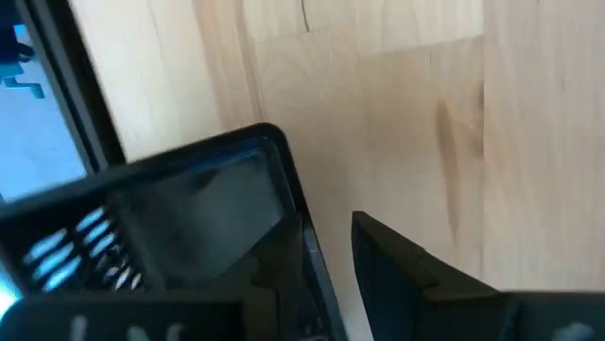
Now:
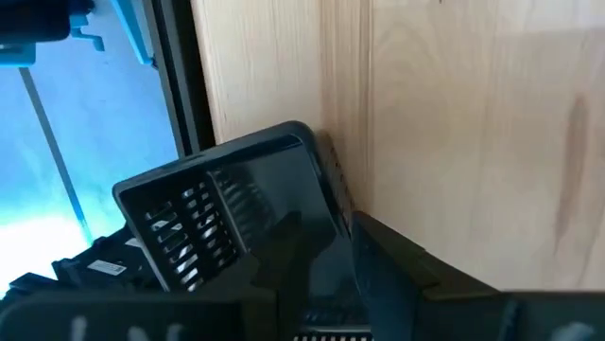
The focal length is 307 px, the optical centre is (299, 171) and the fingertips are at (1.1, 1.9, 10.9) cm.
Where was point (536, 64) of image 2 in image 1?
[398, 78]
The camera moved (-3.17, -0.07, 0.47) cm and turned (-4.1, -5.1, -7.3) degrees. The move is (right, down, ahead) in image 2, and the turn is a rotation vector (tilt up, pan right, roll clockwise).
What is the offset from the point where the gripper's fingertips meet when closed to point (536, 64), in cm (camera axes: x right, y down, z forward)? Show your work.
Match in image 1: (398, 78)
Lens distortion: small
With the camera's turn undone = (398, 78) rotated by (4.1, 5.1, 7.3) degrees = (445, 66)
Shift in x = 445 − 536 = -91 px
Pixels from centre = 445 − 299 = 146 px
Depth = (focal length × move right − pixels from centre × move ahead) ÷ shift = (307 × (-3.17) − 146 × 0.47) ÷ (-91) = (-973.19 − 68.62) ÷ (-91) = -1041.81 ÷ (-91) = 11.4 cm
Right of the camera = (x − centre x) × depth ÷ focal length = (536 − 299) × 11.4 ÷ 307 = 8.8 cm
Down from the camera = (y − centre y) × depth ÷ focal length = (64 − 171) × 11.4 ÷ 307 = -4.0 cm
From the fingertips = (right, down, depth) − fingertips = (8.8, -4.0, 11.4) − (1.1, 1.9, 10.9) = (7.7, -5.9, 0.5) cm
Between the fingers? no
